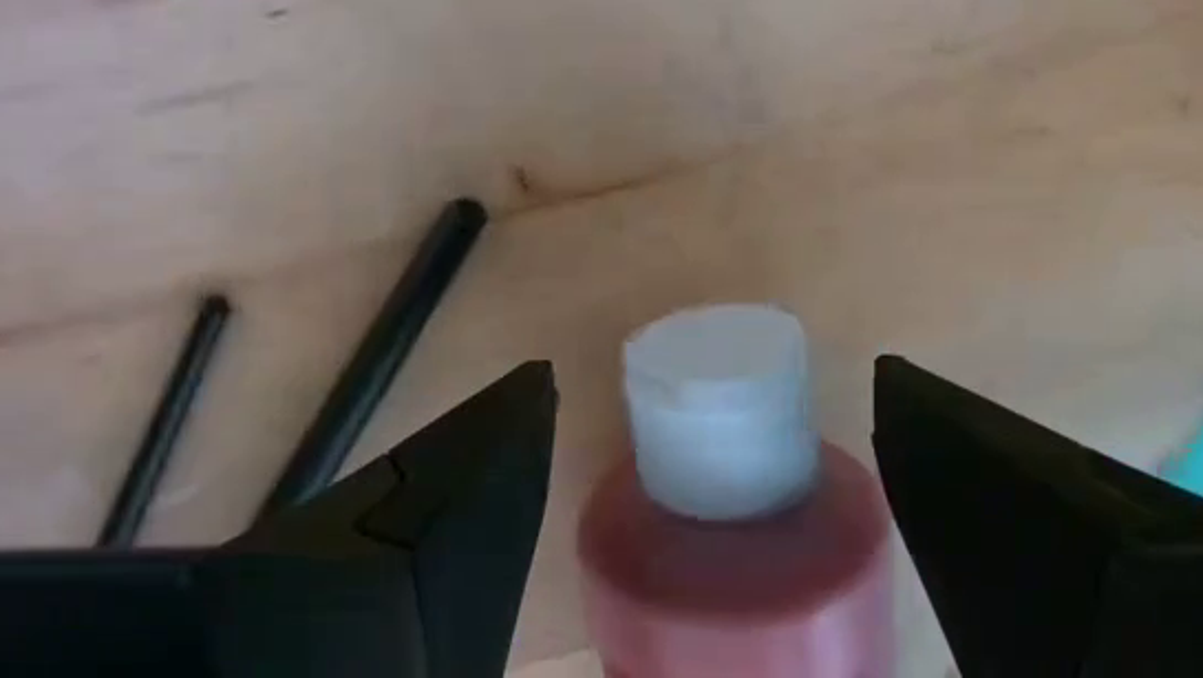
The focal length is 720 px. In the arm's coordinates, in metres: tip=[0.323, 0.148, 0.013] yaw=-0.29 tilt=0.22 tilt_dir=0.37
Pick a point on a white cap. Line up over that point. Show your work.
White cap: pixel (718, 358)
Spot straight below the gripper: (730, 398)
Offset right in the image ~ -0.003 m
Offset up in the image ~ 0.009 m
Image right, in the arm's axes = (cos(yaw), sin(yaw)) = (cos(-0.29), sin(-0.29)) = (0.958, -0.286)
Image up, in the arm's axes = (-sin(yaw), cos(yaw)) = (0.286, 0.958)
Move = offset right * image right + offset up * image up = -0.003 * (0.958, -0.286) + 0.009 * (0.286, 0.958) = (0.000, 0.009) m
Goal = tip + move = (0.323, 0.148) + (0.000, 0.009) = (0.323, 0.157) m
Distance to move = sqrt(0.000**2 + 0.009**2) = 0.009 m
Lined up already (within 0.02 m)? 0.009 < 0.02, so yes
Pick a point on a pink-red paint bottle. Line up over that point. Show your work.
Pink-red paint bottle: pixel (733, 524)
Spot straight below the gripper: (730, 398)
Offset right in the image ~ -0.001 m
Offset up in the image ~ -0.016 m
Image right, in the arm's axes = (cos(yaw), sin(yaw)) = (cos(-0.29), sin(-0.29)) = (0.958, -0.286)
Image up, in the arm's axes = (-sin(yaw), cos(yaw)) = (0.286, 0.958)
Move = offset right * image right + offset up * image up = -0.001 * (0.958, -0.286) + (-0.016) * (0.286, 0.958) = (-0.006, -0.015) m
Goal = tip + move = (0.323, 0.148) + (-0.006, -0.015) = (0.317, 0.133) m
Distance to move = sqrt((-0.006)**2 + (-0.015)**2) = 0.016 m
Lined up already (within 0.02 m)? 0.016 < 0.02, so yes
